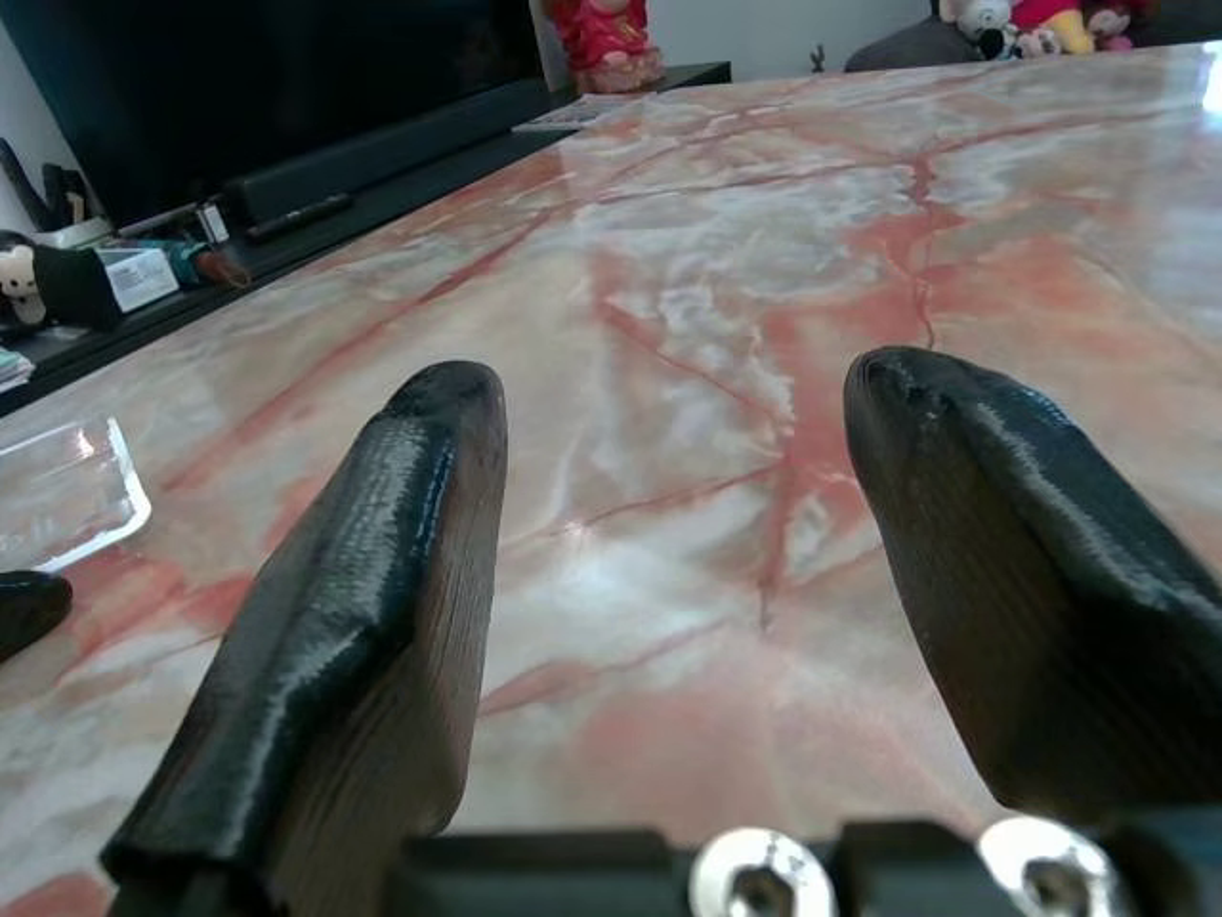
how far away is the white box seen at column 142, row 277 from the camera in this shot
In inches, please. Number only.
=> 39.4
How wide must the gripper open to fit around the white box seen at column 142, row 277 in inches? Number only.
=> 2.9
